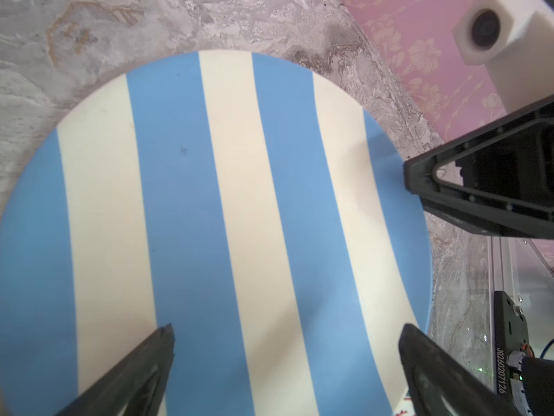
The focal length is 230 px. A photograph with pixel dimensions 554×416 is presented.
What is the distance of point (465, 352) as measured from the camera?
0.239m

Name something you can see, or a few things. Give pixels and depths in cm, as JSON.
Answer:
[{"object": "blue-and-white striped plate", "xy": [208, 216], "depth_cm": 11.3}]

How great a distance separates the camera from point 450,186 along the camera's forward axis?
0.374ft

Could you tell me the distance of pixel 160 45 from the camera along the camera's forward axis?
15.6 cm

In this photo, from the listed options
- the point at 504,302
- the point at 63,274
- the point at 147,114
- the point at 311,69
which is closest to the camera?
the point at 63,274

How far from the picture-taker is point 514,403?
23.9 cm

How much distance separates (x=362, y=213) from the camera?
140 millimetres

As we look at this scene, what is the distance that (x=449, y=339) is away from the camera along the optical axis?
9.08 inches

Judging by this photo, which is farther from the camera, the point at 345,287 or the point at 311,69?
the point at 311,69

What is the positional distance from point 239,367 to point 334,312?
5.2cm

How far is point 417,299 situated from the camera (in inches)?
5.44

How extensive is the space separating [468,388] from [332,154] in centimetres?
11.2

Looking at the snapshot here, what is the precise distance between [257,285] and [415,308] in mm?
97

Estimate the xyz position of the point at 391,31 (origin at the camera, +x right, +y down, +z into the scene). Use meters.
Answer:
(0.180, -0.259, 0.353)

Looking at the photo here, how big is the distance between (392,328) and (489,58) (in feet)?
0.543

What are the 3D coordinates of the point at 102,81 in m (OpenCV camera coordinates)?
(-0.096, -0.066, 0.132)

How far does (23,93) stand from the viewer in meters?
0.114

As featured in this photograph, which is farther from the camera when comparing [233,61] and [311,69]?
[311,69]
